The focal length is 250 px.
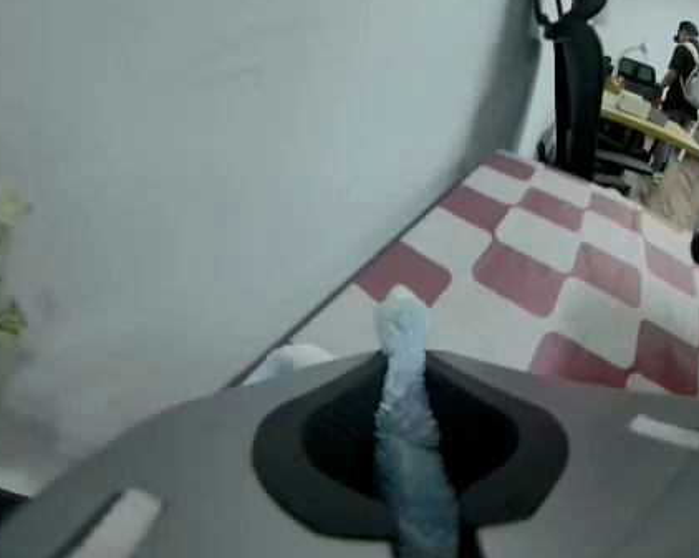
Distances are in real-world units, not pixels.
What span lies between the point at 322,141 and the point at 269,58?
0.073 m

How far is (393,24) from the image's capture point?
0.143 m

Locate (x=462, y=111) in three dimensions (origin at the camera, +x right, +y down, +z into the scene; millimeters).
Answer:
(160, -242, 285)

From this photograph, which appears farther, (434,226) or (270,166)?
(434,226)

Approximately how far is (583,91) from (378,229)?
40.6cm

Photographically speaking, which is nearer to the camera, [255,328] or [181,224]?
[181,224]

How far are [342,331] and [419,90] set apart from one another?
9.93 inches

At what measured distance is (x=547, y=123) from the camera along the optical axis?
665mm

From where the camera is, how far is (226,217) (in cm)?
16.5

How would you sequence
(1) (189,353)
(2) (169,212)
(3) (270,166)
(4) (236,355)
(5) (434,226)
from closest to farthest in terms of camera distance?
(2) (169,212)
(3) (270,166)
(1) (189,353)
(4) (236,355)
(5) (434,226)

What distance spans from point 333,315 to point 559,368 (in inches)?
7.01

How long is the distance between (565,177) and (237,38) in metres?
0.424

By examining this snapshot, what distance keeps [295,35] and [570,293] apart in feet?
0.982

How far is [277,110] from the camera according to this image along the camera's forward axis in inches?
5.63

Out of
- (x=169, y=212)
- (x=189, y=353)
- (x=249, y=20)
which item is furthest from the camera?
(x=189, y=353)

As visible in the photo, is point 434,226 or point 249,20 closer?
point 249,20

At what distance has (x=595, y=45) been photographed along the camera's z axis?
0.149m

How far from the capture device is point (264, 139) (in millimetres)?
150

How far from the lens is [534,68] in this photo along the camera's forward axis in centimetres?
39.1

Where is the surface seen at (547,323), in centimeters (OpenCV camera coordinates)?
(15.6, 4.4, 16.6)

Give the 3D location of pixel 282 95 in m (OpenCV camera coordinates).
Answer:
(-0.049, -0.118, 0.138)

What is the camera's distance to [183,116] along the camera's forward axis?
112 mm

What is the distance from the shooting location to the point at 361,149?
0.682 ft
